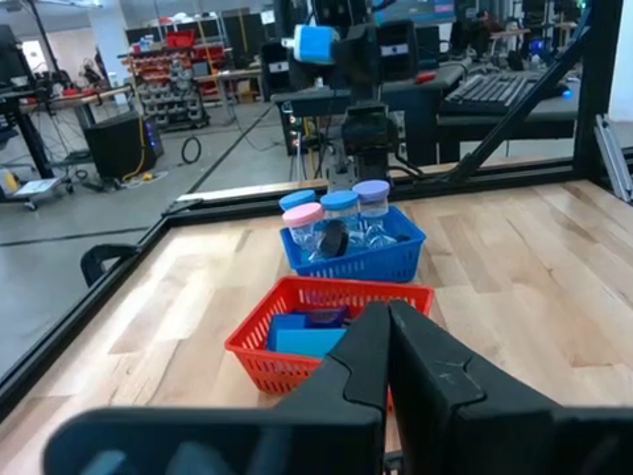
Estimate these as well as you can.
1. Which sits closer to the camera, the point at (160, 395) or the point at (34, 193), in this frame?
the point at (160, 395)
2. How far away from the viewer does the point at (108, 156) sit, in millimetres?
about 4093 mm
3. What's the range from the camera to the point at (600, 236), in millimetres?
about 513 mm
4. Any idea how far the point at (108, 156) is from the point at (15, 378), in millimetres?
about 4115 mm
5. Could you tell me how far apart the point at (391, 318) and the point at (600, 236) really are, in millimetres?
about 547 mm
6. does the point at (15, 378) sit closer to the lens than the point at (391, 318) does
nope
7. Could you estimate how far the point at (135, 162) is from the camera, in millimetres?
about 4279 mm
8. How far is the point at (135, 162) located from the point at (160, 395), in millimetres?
about 4297 mm
